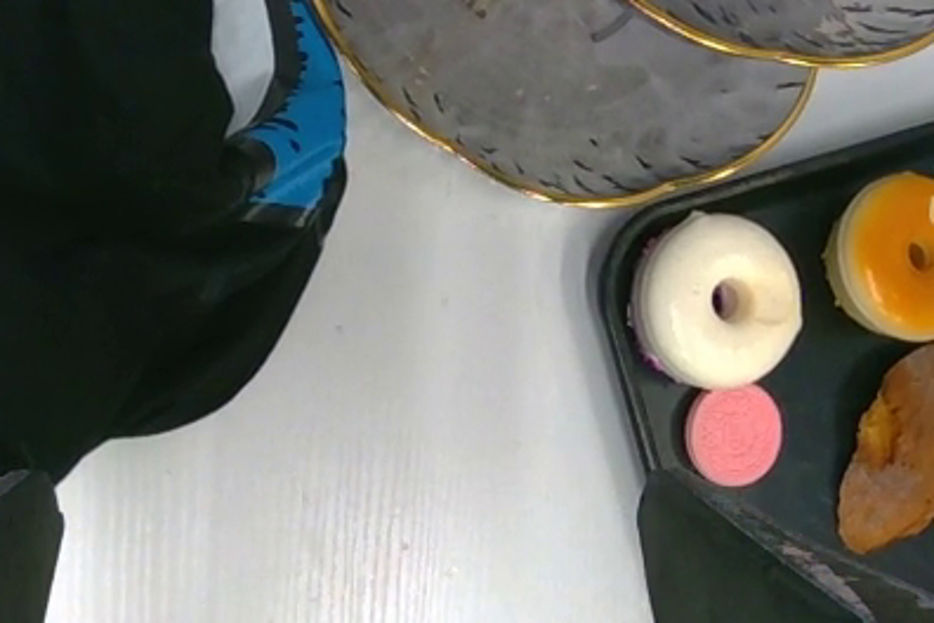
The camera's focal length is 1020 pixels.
Input: if the fingers only open to 0.04 meters, is the white donut at (715, 310) too wide for them? Answer in JSON.
Output: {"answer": true}
Input: Which lateral direction should the white donut at (715, 310) be displaced in so that it is horizontally centred in the frame, the camera remaining stationary? Answer in JSON.
Output: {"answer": "left"}
